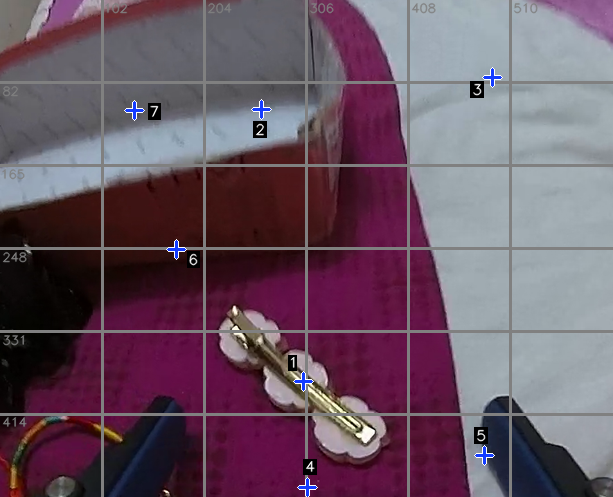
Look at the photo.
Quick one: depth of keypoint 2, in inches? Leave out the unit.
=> 10.4
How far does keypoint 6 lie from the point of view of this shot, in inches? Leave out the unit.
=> 6.6
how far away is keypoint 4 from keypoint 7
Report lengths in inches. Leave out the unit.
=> 11.3
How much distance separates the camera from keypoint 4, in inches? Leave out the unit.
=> 4.0
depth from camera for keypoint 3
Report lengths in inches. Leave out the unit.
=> 10.1
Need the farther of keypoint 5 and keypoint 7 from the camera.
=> keypoint 7
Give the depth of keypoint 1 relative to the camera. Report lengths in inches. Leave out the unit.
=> 4.7
